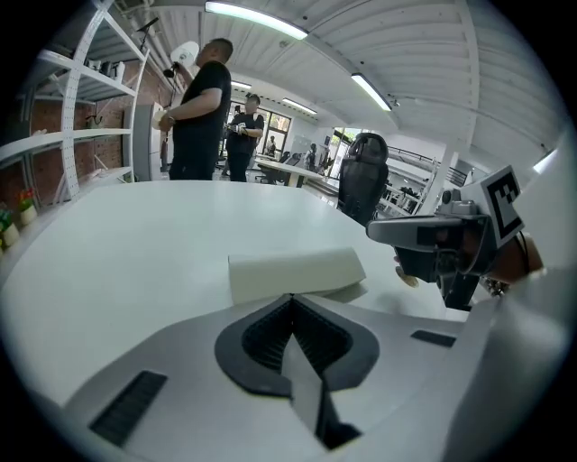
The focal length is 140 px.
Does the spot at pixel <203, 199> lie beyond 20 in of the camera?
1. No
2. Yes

1

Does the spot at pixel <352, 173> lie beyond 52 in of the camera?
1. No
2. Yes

1

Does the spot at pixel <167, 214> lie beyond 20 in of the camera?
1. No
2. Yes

1

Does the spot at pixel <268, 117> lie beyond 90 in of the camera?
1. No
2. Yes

2

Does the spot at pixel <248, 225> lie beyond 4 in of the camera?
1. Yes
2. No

1

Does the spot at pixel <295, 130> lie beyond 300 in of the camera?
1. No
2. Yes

1

